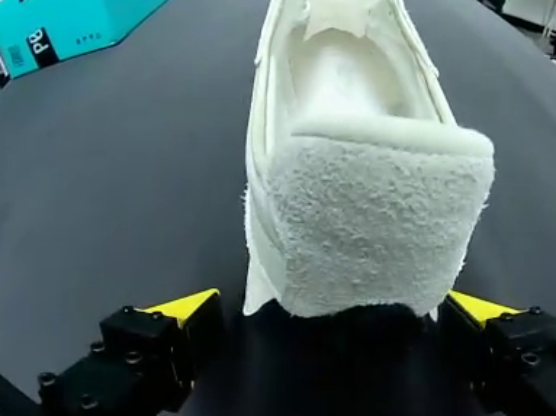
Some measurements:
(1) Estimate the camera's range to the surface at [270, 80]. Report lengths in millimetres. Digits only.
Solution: 109
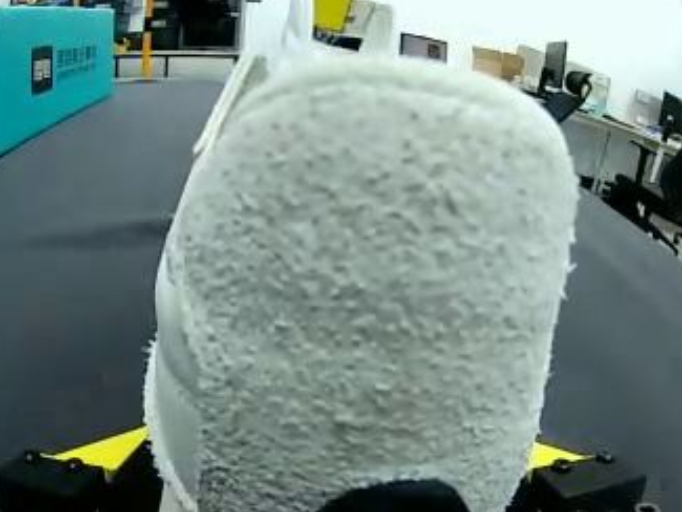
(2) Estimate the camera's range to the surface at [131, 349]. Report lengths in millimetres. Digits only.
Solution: 160
